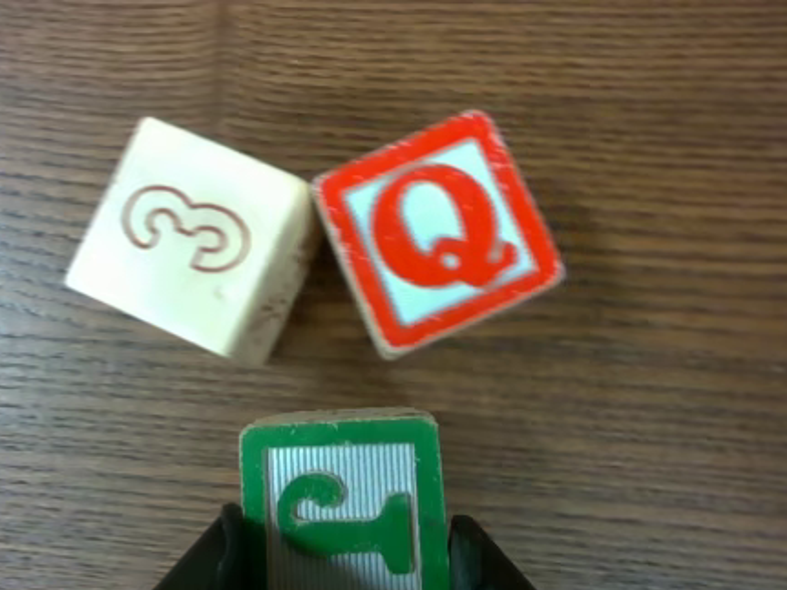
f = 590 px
camera to the plain pale block at pixel (199, 243) distance pls
Use centimetres.
Approximately 9.1 cm.
I need the offset from my fingertips to the red-lettered block at pixel (448, 254) along my own left/right, up/down and forward/back axes. Use centimetres.
1.5 cm right; 4.4 cm up; 1.4 cm forward.
What left/right and up/down correction puts the green-marked block at pixel (342, 466) dead ahead of the jaws, in centimetres?
0.1 cm left; 1.6 cm up.
Gripper-to-plain pale block at pixel (199, 243) alignment offset, please. Use centimetres.
2.3 cm left; 4.5 cm up.
How far does the green-marked block at pixel (342, 466) lie from the point of view of this shot, in centimetres?
Approximately 8.8 cm.
